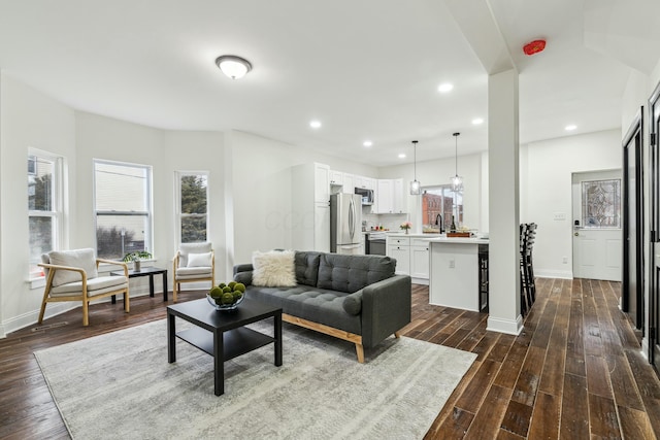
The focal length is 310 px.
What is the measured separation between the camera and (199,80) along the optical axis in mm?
3445

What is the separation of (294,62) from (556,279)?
6009mm

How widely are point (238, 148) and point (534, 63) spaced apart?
14.1 feet

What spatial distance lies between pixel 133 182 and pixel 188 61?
301 cm

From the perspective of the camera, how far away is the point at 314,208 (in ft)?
19.3

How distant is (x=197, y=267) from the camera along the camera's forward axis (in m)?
4.94

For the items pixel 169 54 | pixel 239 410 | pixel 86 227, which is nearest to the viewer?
pixel 239 410

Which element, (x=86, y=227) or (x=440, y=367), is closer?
(x=440, y=367)

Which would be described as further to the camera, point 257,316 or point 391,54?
point 391,54

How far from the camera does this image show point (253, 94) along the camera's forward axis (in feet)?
12.6

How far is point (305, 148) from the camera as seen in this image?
6648mm

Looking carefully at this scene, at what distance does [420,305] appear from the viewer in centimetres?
433

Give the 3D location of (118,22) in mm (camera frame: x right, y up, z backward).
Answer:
(-1650, 1541, -2416)

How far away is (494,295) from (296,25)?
10.4 feet

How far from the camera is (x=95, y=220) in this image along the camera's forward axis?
4.70m

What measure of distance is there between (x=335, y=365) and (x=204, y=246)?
3.55 metres

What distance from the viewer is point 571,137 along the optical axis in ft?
19.2

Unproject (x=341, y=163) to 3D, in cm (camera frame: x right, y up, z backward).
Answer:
(29, 140, -767)

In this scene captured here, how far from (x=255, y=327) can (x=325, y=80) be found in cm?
288

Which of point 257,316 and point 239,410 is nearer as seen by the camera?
point 239,410

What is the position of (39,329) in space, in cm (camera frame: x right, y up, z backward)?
(-325, -123, -348)

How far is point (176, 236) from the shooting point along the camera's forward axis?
17.7ft

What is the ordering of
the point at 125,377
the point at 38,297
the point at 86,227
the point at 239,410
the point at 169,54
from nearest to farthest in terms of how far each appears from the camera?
the point at 239,410 → the point at 125,377 → the point at 169,54 → the point at 38,297 → the point at 86,227
